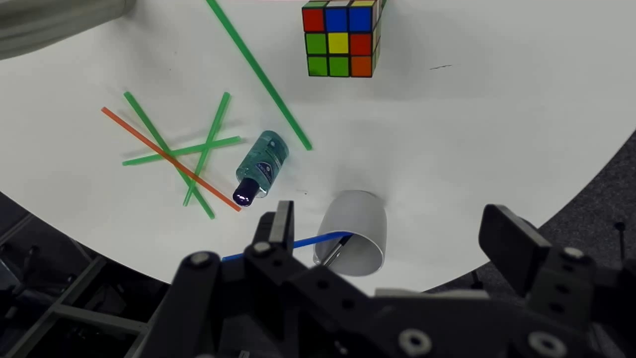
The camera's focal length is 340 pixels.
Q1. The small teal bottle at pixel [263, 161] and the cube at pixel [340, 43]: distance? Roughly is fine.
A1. around 204 mm

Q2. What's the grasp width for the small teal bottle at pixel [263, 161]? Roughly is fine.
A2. around 48 mm

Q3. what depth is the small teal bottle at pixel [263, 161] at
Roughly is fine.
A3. around 429 mm

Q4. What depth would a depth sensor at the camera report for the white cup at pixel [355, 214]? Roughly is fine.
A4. around 445 mm

